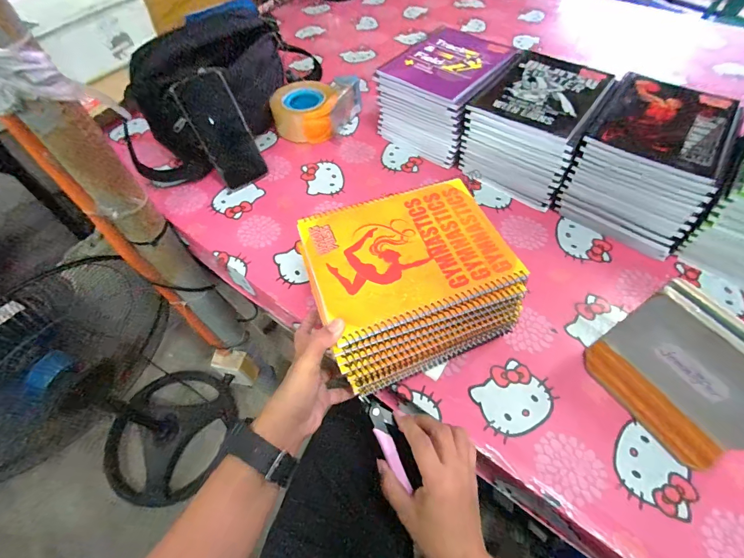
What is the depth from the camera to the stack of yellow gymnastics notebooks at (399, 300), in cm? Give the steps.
Edges: (319, 316), (514, 252)
True span across the view ≈ 23.3 cm
Apparent span = √((514 - 319)² + (316 - 252)²) = 205 px
Focal length ≈ 350 px
Distance from the camera = focal length · true span / apparent span = 350 · 23.3 / 205 = 39.8 cm
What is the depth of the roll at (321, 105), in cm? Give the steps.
Edges: (269, 106), (361, 106)
True span across the view ≈ 17.3 cm
Apparent span = 361 - 269 = 92 px
Distance from the camera = focal length · true span / apparent span = 350 · 17.3 / 92 = 65.8 cm
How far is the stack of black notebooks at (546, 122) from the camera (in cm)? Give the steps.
Edges: (560, 59), (494, 188)
True span across the view ≈ 23.3 cm
Apparent span = √((560 - 494)² + (188 - 59)²) = 145 px
Distance from the camera = focal length · true span / apparent span = 350 · 23.3 / 145 = 56.2 cm
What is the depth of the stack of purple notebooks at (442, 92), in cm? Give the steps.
Edges: (464, 32), (398, 147)
True span across the view ≈ 23.5 cm
Apparent span = √((464 - 398)² + (147 - 32)²) = 133 px
Distance from the camera = focal length · true span / apparent span = 350 · 23.5 / 133 = 61.8 cm
